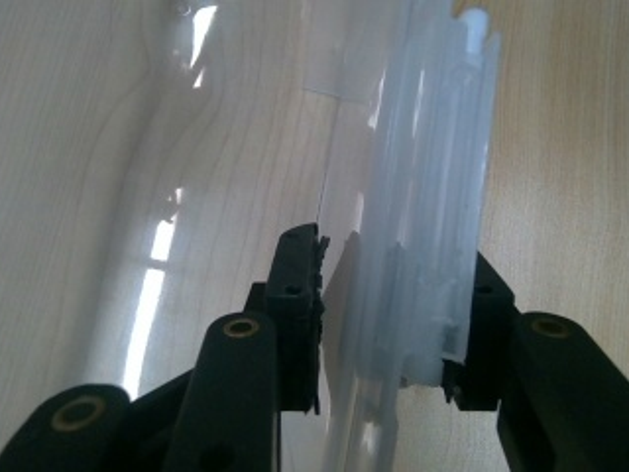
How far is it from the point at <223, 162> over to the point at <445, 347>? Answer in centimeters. 11.3 cm.
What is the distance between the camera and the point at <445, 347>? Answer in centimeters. 7.1 cm.
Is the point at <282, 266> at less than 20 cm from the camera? Yes.
